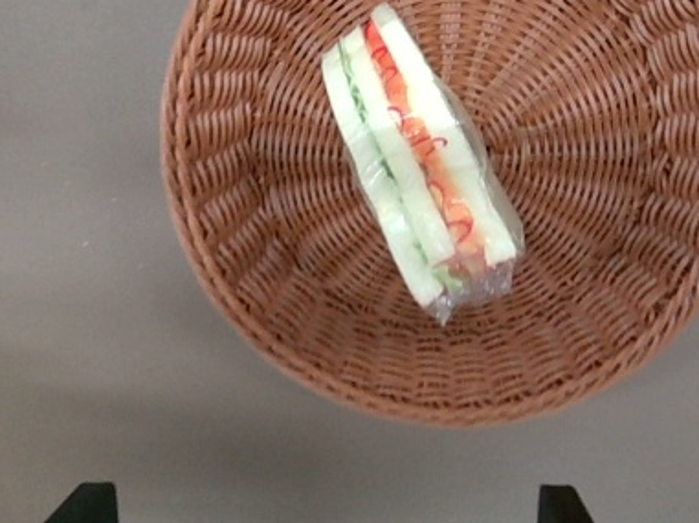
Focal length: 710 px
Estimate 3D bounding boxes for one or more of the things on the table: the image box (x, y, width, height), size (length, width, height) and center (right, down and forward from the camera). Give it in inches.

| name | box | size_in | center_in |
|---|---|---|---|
| clear plastic object | [321, 4, 204, 321] | [4.7, 2.1, 5.2] | [1.3, -2.2, 13.2] |

